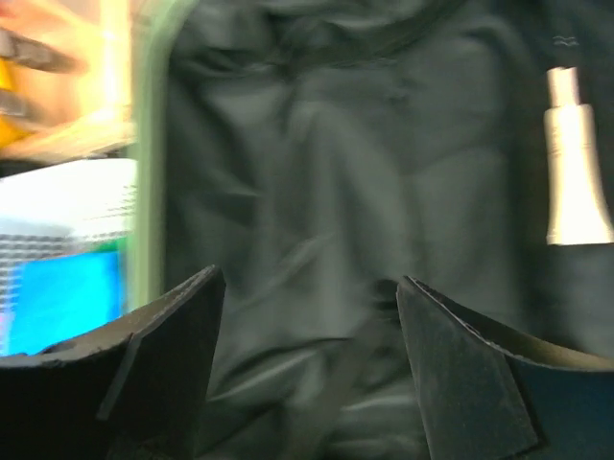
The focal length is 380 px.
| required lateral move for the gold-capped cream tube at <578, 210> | right |
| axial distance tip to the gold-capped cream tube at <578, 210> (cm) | 9.5 |
